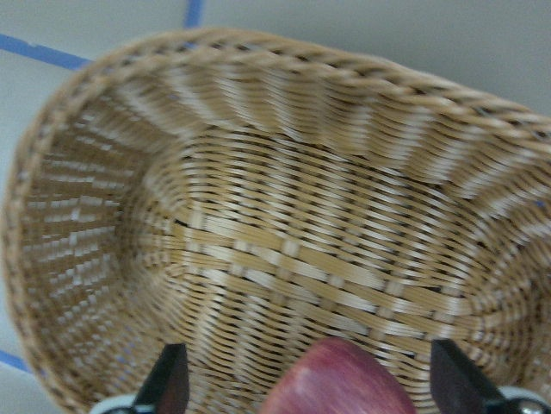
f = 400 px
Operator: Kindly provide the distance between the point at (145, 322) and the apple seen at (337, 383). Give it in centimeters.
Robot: about 13.8 cm
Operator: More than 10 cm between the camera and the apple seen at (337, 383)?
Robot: yes
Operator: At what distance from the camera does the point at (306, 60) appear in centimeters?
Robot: about 18.2 cm
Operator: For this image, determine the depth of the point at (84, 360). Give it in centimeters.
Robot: about 23.9 cm
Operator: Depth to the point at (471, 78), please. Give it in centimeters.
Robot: about 23.0 cm
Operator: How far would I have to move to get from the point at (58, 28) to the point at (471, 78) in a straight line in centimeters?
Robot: about 26.3 cm
